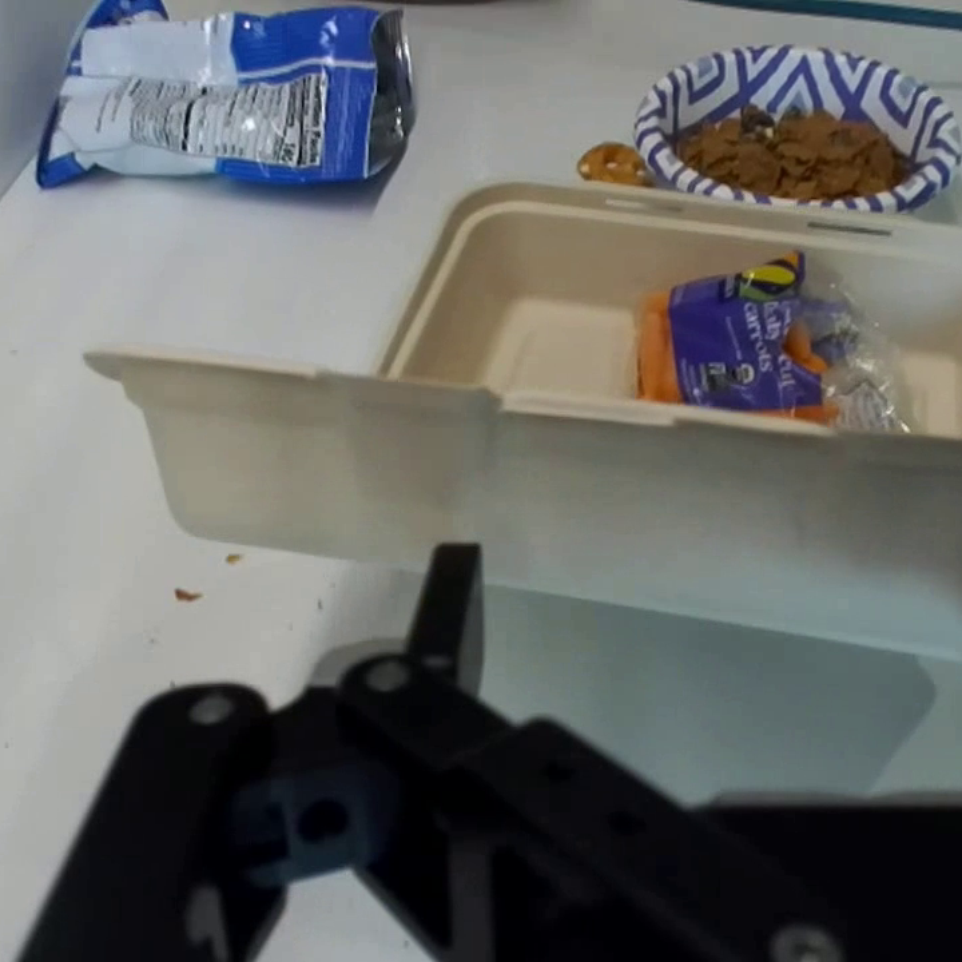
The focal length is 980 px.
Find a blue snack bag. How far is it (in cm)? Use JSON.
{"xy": [237, 95], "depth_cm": 47.7}
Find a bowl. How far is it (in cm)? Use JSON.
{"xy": [783, 78], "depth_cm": 50.5}
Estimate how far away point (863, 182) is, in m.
0.469
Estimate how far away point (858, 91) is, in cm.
49.4
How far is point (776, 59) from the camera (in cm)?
50.2
